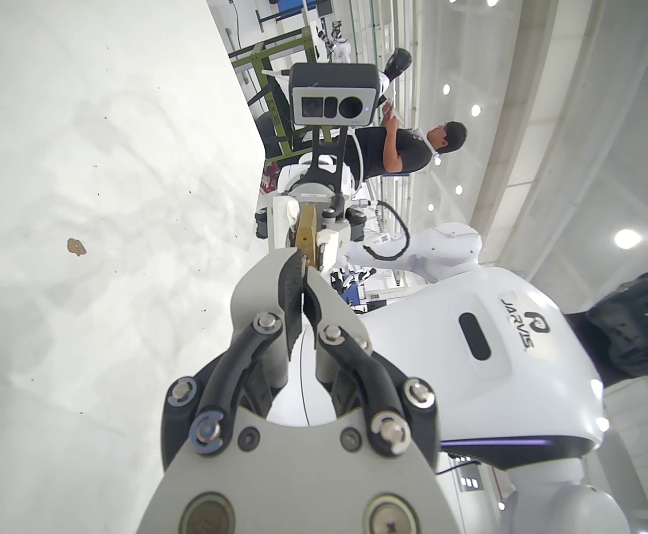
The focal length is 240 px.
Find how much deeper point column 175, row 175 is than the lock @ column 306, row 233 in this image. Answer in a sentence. Subtracting the depth of the lock @ column 306, row 233 from that of point column 175, row 175 gives 0.14 m.
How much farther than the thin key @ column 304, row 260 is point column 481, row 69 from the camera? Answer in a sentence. The additional distance from the camera to point column 481, row 69, beyond the thin key @ column 304, row 260, is 3.19 m.
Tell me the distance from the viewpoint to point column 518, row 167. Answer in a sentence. Relative to the camera, point column 518, row 167 sits at a depth of 3.26 m.
